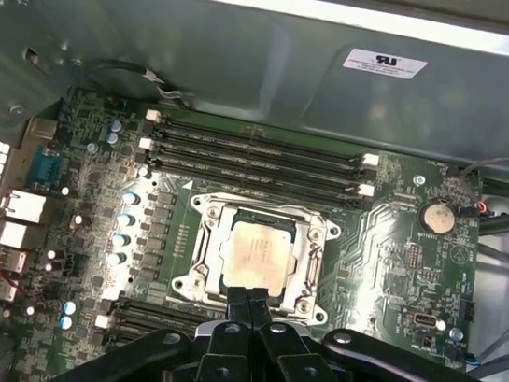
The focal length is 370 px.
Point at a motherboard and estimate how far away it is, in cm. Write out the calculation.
Position in the image: (182, 205)
Endpoints: (42, 235), (477, 222)
Apparent size = √((477 − 42)² + (235 − 222)²) = 435 px
Actual size ≈ 29.5 cm
Depth = focal length × actual size / apparent size = 370 × 29.5 / 435 = 25.1 cm
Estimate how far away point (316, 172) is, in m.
0.255
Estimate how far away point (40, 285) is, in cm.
24.5
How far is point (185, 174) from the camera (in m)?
0.257
